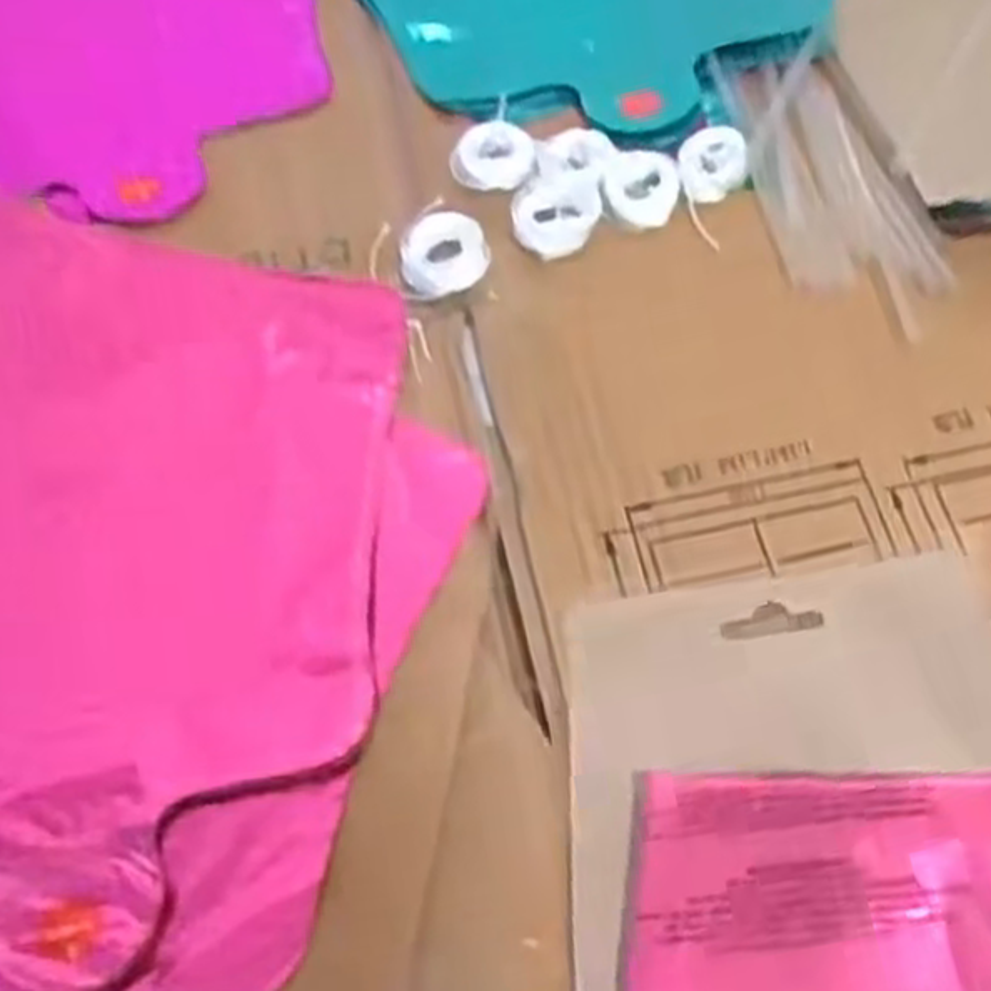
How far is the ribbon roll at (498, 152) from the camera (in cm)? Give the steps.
Edges: (450, 155), (536, 154)
True size: about 3.1 cm
Apparent size = sqrt((536 - 450)^2 + (155 - 154)^2) = 86 px
Focal length: about 1240 px
Depth = focal length * true size / apparent size = 1240 * 3.1 / 86 = 44.7 cm
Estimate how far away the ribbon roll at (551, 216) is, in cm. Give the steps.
Edges: (511, 216), (602, 216)
True size: about 3.1 cm
Apparent size = 602 - 511 = 91 px
Depth = focal length * true size / apparent size = 1240 * 3.1 / 91 = 42.2 cm
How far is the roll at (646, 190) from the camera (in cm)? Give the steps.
Edges: (601, 188), (681, 188)
True size: about 2.8 cm
Apparent size = 681 - 601 = 80 px
Depth = focal length * true size / apparent size = 1240 * 2.8 / 80 = 43.4 cm
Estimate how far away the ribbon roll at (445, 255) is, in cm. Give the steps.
Edges: (399, 255), (490, 255)
True size: about 3.0 cm
Apparent size = 490 - 399 = 91 px
Depth = focal length * true size / apparent size = 1240 * 3.0 / 91 = 40.9 cm
